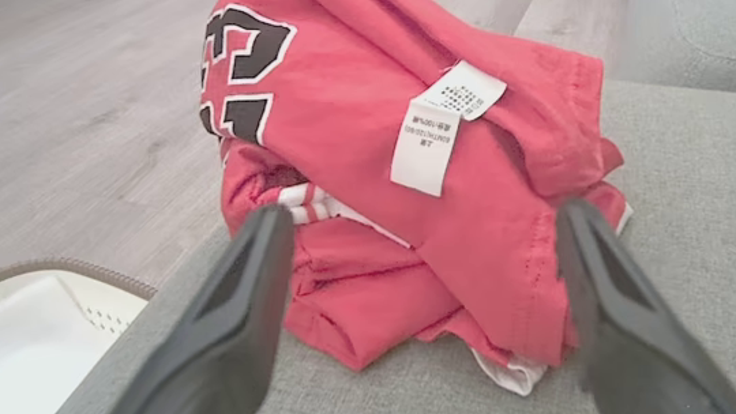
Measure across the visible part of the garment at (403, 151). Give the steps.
Real span ≈ 14.9 cm
Edges: (320, 349), (460, 20)
Apparent span = √((460 − 320)² + (349 − 20)²) = 358 px
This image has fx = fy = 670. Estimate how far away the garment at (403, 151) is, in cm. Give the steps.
Depth = focal length × real span ÷ apparent span = 670 × 14.9 ÷ 358 = 27.9 cm
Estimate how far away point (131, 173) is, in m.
1.081
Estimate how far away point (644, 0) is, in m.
0.947
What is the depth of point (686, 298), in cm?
28.4
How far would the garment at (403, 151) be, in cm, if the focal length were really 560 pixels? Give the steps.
Depth = focal length × real span ÷ apparent span = 560 × 14.9 ÷ 358 = 23.3 cm
